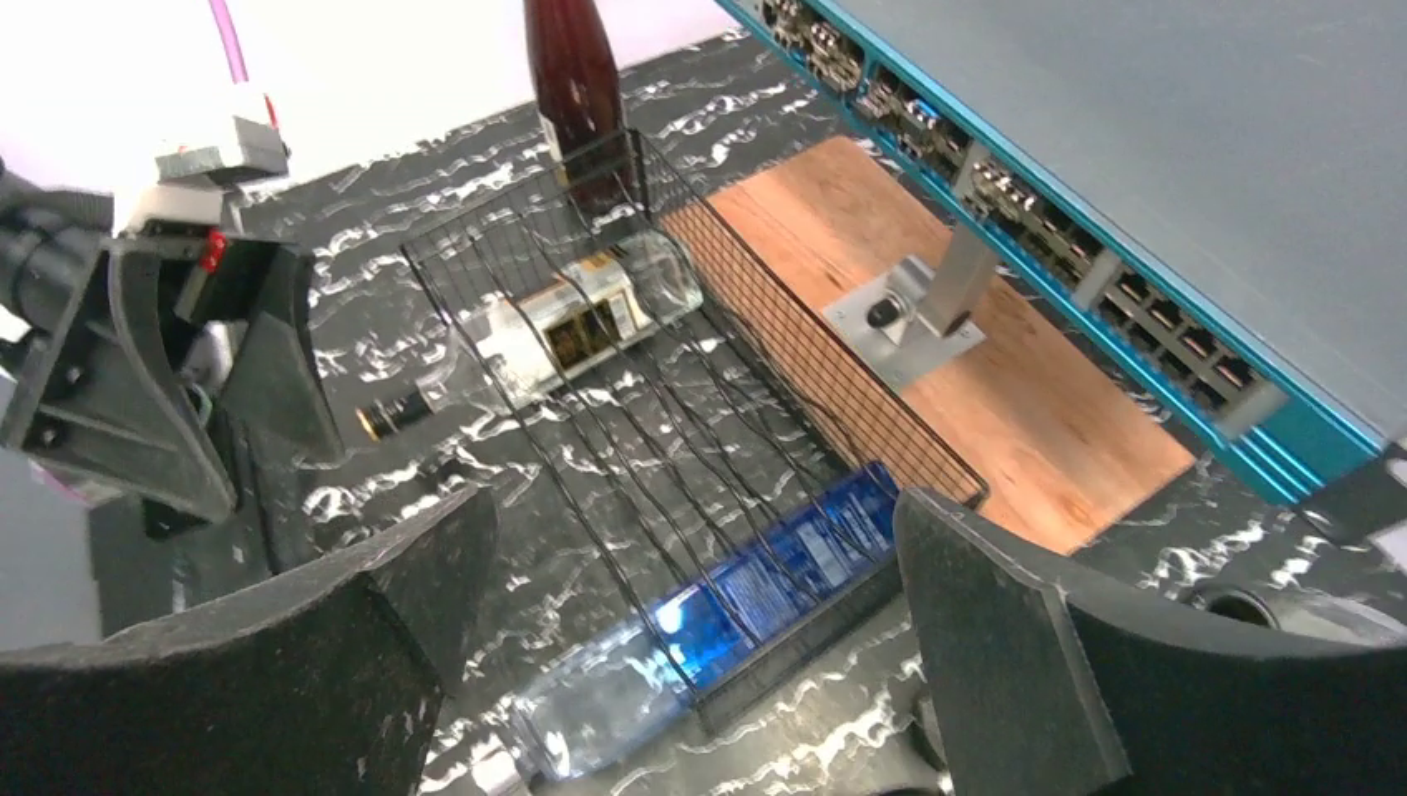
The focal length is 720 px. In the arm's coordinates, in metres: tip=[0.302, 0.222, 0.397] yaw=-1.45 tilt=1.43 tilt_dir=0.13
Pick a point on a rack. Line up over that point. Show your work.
Rack: pixel (735, 413)
Going straight down, the gripper lands at: (719, 740)
Offset right in the picture ≈ 0.020 m
Offset up in the picture ≈ 0.244 m
Picture right, in the arm's axes = (cos(yaw), sin(yaw)) = (cos(-1.45), sin(-1.45)) = (0.121, -0.993)
Picture up, in the arm's axes = (-sin(yaw), cos(yaw)) = (0.993, 0.121)
Move = offset right × picture right + offset up × picture up = 0.020 × (0.121, -0.993) + 0.244 × (0.993, 0.121) = (0.245, 0.010) m
Target = tip + move = (0.302, 0.222) + (0.245, 0.010) = (0.547, 0.232) m
Distance to move = √(0.245² + 0.010²) = 0.245 m
Lined up before the move (within 0.02 m)? 0.245 ≥ 0.02, so no
